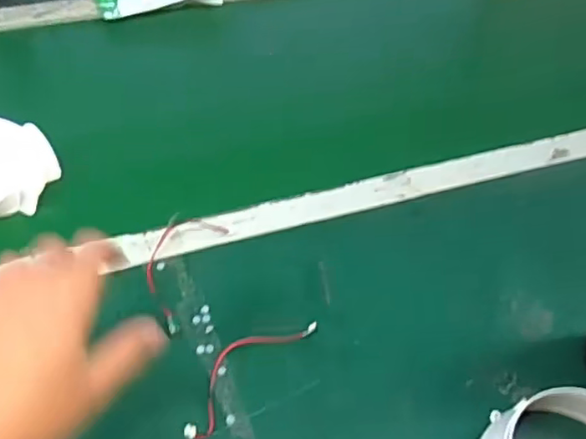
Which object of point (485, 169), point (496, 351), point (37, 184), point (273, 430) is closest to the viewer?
point (273, 430)

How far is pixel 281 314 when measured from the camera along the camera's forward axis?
517 mm

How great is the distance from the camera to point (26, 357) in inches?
10.57

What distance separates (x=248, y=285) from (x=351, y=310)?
0.304ft

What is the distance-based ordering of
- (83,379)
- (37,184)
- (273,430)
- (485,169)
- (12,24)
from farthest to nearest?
1. (12,24)
2. (485,169)
3. (37,184)
4. (273,430)
5. (83,379)

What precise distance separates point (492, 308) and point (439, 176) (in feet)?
0.527

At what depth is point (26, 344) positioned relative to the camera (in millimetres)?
271

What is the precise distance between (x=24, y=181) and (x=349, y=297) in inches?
12.92

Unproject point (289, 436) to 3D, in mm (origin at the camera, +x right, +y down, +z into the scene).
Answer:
(-3, 160, 437)

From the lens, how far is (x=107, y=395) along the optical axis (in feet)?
1.013

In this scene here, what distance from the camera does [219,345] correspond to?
18.80 inches

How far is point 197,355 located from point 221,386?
0.106 feet

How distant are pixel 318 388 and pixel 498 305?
19.0 cm

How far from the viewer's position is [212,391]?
0.450 metres

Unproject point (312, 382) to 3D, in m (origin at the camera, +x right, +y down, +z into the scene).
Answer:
(0.015, 0.128, 0.469)

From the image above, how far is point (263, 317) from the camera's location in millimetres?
516

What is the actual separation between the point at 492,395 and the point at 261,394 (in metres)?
0.182

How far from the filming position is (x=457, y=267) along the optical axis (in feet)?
1.852

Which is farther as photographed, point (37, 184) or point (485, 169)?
point (485, 169)

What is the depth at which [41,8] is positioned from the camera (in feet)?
2.574

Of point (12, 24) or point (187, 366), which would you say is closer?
point (187, 366)

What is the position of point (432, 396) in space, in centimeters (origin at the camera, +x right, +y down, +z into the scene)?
(11.0, 14.0, 47.4)
